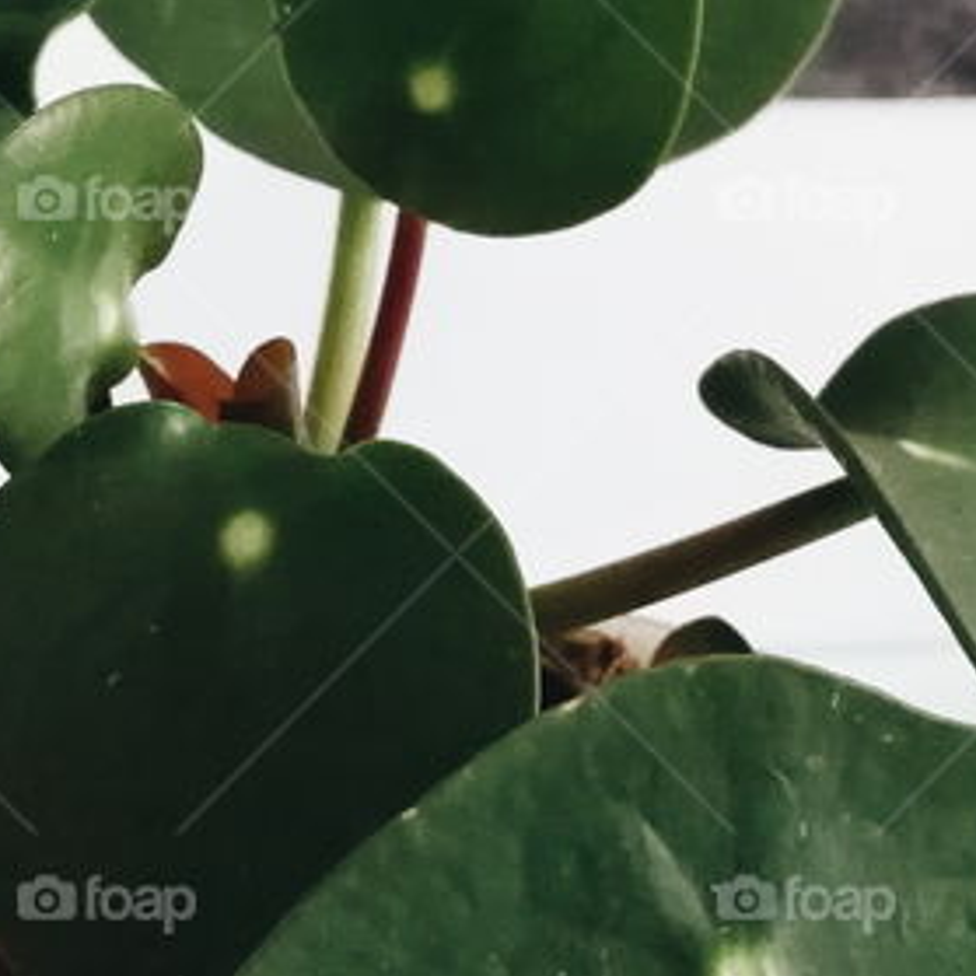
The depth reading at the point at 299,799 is 287mm.
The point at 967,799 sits 281mm from the camera.
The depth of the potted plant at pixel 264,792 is 288mm.
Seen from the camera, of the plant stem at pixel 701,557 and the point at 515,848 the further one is the plant stem at pixel 701,557.
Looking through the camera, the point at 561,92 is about 303mm away.
